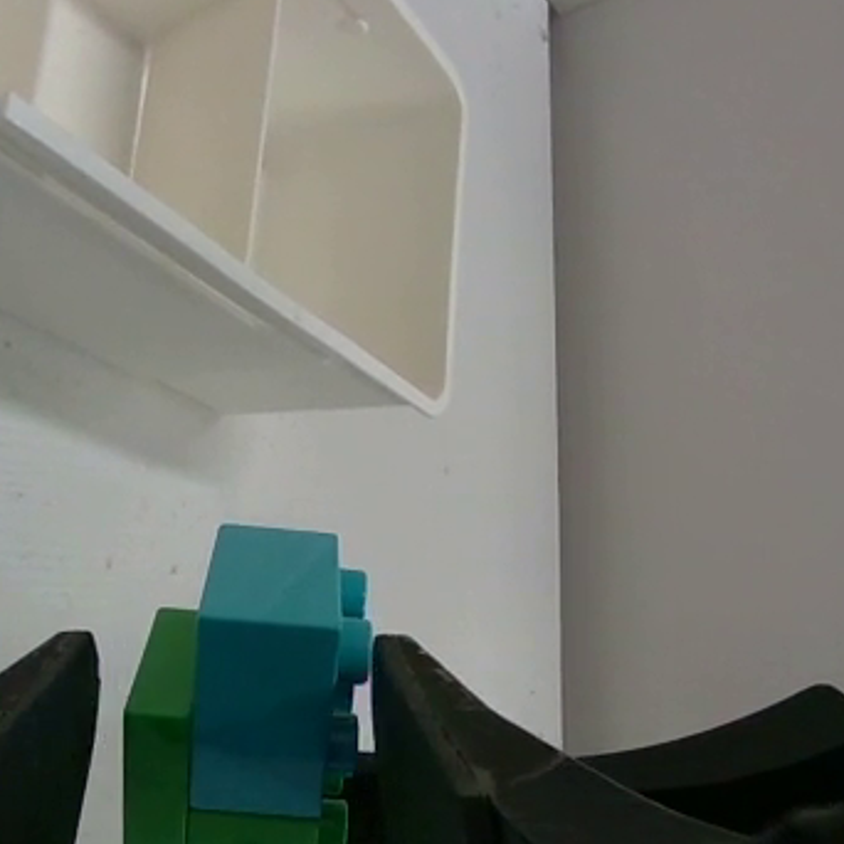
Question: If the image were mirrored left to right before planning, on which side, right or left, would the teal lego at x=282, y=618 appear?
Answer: Right

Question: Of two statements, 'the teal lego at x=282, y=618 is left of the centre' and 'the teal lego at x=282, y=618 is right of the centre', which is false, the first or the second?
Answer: The second

